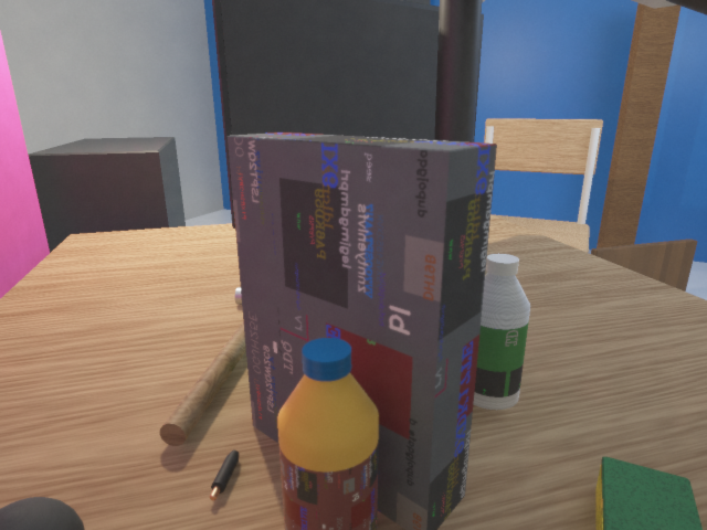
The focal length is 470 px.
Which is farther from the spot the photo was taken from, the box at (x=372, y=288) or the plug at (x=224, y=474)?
the plug

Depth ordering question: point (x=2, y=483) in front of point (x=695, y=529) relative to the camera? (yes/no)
no

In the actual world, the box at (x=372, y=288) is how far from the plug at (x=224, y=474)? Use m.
0.210 m

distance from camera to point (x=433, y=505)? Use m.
0.332 m

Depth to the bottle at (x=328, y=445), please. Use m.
0.272 m

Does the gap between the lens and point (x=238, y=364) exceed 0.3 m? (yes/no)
yes

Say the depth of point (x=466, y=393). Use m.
0.334 m

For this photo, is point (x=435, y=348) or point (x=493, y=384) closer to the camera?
point (x=435, y=348)

